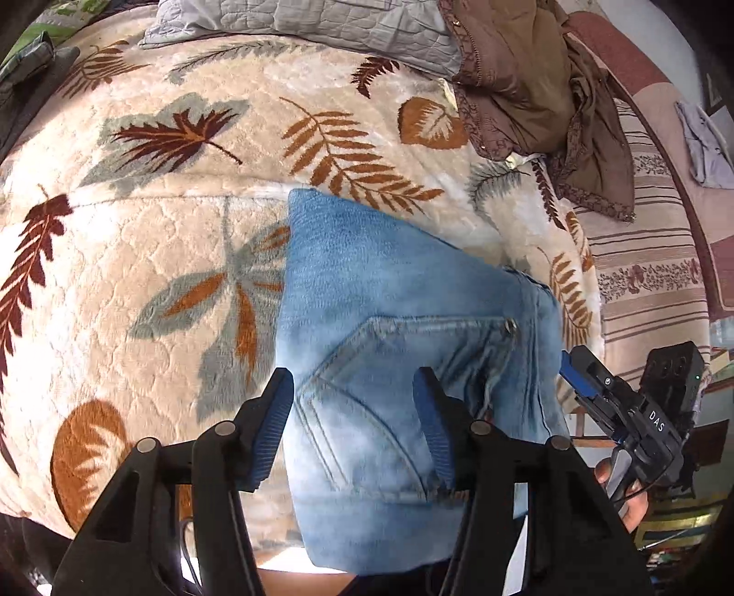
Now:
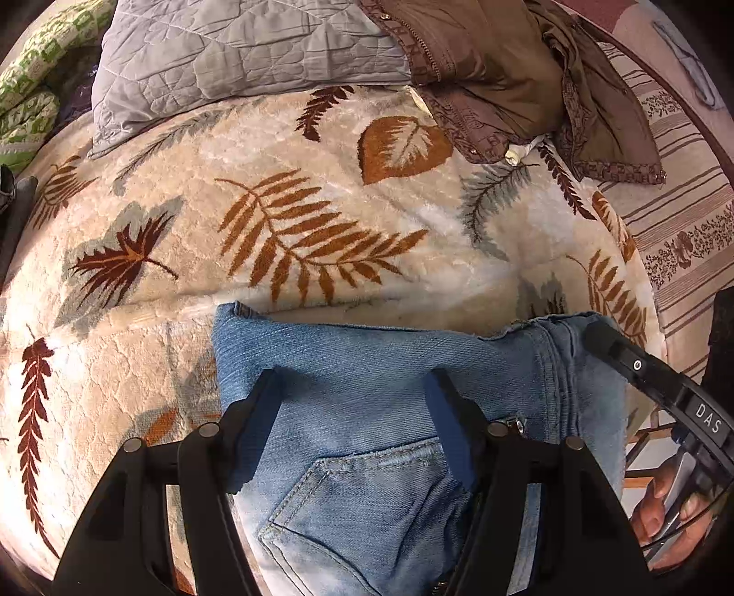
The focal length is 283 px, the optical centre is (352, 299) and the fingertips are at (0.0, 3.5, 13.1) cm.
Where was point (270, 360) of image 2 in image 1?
[358, 230]
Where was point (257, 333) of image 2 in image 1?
[348, 209]
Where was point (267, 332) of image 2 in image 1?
[357, 210]
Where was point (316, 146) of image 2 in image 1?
[366, 100]
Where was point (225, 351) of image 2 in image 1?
[313, 217]
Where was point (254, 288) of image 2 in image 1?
[318, 188]
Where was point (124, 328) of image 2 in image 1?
[179, 193]
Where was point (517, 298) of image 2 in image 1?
[499, 260]
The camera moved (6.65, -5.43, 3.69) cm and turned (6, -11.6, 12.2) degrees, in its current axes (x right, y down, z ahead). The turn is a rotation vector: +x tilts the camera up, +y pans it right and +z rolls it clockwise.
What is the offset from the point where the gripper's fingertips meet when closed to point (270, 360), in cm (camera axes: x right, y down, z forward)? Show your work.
Match in image 1: (358, 230)
Lens distortion: small
Without the rotation = (358, 230) rotated by (-6, 11.6, -12.2) degrees = (403, 254)
Parallax in x = 403 − 270 = 133 px
Pixels from centre = 403 − 352 = 51 px
Depth = (focal length × move right − pixels from centre × move ahead) ÷ parallax = (283 × 6.65 − 51 × 3.69) ÷ 133 = (1881.95 − 188.19) ÷ 133 = 1693.76 ÷ 133 = 12.7 cm
Right of the camera = (x − centre x) × depth ÷ focal length = (270 − 352) × 12.7 ÷ 283 = -3.7 cm
Down from the camera = (y − centre y) × depth ÷ focal length = (360 − 299) × 12.7 ÷ 283 = 2.7 cm
Offset = (right, down, depth) − fingertips = (-3.7, 2.7, 12.7) − (0.0, 3.5, 13.1) = (-3.7, -0.8, -0.4) cm
Between the fingers? maybe
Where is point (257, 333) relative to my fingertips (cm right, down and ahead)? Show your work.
Match in image 1: (348, 209)
Lens distortion: small
Without the rotation = (348, 209) rotated by (-6, 11.6, -12.2) degrees = (389, 237)
Parallax in x = 389 − 257 = 132 px
Pixels from centre = 389 − 352 = 37 px
Depth = (focal length × move right − pixels from centre × move ahead) ÷ parallax = (283 × 6.65 − 37 × 3.69) ÷ 132 = (1881.95 − 136.53) ÷ 132 = 1745.42 ÷ 132 = 13.2 cm
Right of the camera ≈ -4.6 cm
Down from the camera ≈ 1.7 cm
Offset = (right, down, depth) − fingertips = (-4.6, 1.7, 13.2) − (0.0, 3.5, 13.1) = (-4.6, -1.8, 0.1) cm
Between the fingers? maybe
